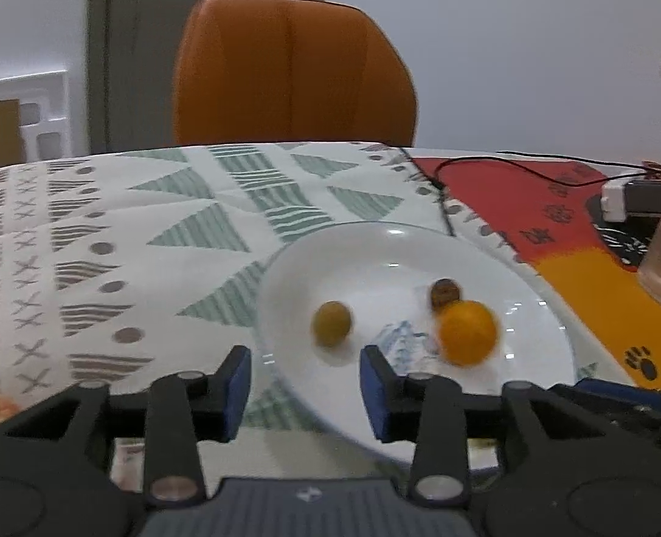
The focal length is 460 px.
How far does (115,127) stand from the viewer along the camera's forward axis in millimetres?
1470

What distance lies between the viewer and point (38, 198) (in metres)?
0.342

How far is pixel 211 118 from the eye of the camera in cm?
62.8

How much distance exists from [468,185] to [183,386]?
1.684 feet

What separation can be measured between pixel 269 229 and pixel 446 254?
0.473ft

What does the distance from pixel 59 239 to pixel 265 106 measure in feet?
1.634

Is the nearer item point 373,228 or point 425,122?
point 373,228

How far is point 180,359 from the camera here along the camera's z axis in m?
0.249

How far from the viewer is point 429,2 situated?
1.090 meters

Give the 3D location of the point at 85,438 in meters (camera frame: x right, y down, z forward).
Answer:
(-0.044, 0.031, 0.069)

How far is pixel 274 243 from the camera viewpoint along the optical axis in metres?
0.354

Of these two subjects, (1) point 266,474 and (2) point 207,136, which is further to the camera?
(2) point 207,136

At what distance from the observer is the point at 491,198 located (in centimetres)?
52.9

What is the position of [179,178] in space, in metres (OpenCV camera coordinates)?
(-0.144, -0.086, 0.409)

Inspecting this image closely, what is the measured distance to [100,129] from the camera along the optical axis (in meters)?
1.443

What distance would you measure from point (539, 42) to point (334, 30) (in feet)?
1.533

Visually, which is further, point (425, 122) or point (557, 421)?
point (425, 122)
